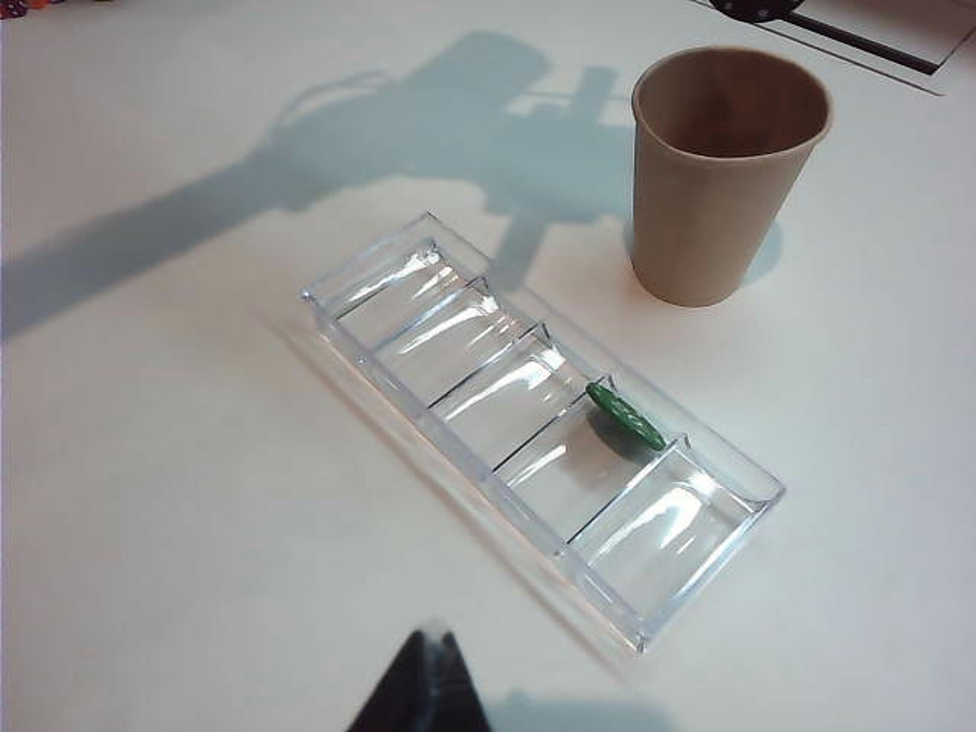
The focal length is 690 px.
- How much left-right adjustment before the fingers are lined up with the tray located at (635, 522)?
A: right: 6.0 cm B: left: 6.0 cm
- A
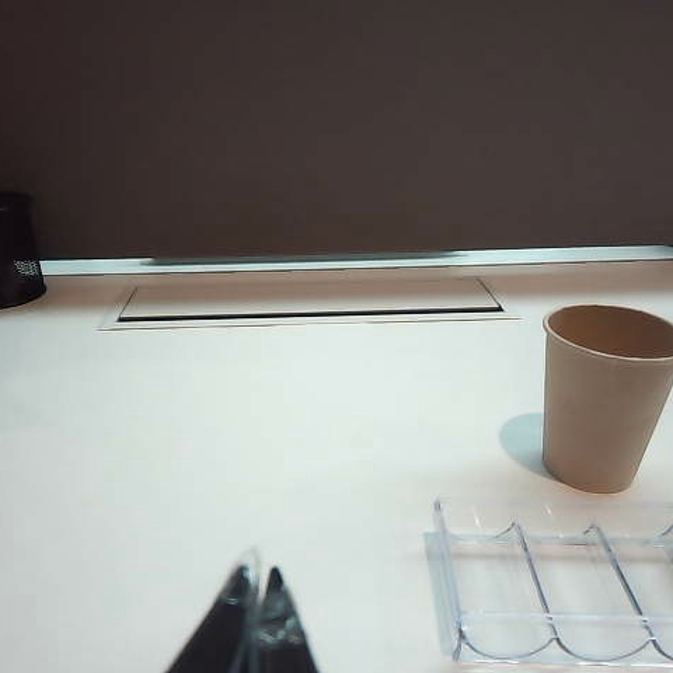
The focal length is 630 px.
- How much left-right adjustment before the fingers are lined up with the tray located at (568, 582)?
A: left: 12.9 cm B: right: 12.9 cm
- B
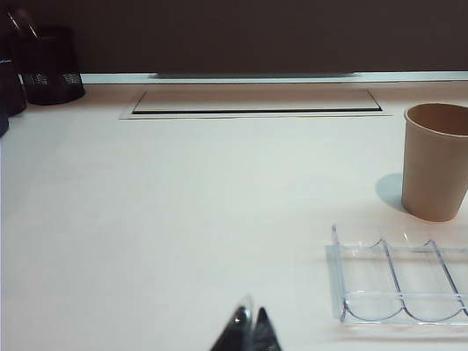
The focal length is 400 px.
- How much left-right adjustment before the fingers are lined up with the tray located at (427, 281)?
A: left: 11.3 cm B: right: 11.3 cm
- B
